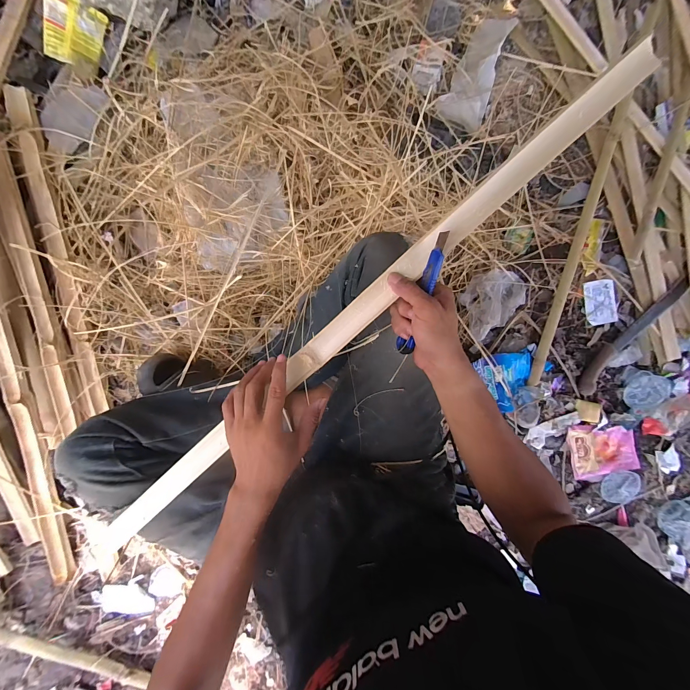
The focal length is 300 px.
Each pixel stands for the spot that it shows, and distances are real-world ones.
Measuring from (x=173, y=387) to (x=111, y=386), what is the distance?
21.7 cm

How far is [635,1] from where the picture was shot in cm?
71.6

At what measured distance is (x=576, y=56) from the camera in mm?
680

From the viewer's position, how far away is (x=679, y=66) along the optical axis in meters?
0.708

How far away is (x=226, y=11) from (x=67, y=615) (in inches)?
53.01

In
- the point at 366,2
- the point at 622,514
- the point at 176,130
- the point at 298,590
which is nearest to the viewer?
the point at 298,590

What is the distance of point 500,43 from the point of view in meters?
0.668

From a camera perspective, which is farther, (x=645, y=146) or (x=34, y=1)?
(x=645, y=146)

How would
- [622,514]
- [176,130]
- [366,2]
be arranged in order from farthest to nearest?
[622,514] > [366,2] > [176,130]

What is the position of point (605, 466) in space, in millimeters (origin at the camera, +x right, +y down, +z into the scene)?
(638, 298, 741)

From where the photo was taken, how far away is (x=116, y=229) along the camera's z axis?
0.628 metres

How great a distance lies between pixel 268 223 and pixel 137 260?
11.35 inches

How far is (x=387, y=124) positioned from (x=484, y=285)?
1.291ft

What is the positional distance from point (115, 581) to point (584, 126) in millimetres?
1127

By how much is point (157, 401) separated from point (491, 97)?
0.962 meters

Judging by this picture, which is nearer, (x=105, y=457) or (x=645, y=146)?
(x=105, y=457)

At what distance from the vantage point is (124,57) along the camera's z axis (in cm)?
65.0

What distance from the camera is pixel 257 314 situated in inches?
26.87

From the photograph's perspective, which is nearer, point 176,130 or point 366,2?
point 176,130

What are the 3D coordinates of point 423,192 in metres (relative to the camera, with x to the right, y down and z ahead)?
(0.156, -0.303, 0.601)

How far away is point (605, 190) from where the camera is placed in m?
0.735

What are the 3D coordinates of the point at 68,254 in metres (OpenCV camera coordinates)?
(-0.565, -0.185, 0.619)

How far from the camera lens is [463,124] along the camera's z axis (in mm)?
711
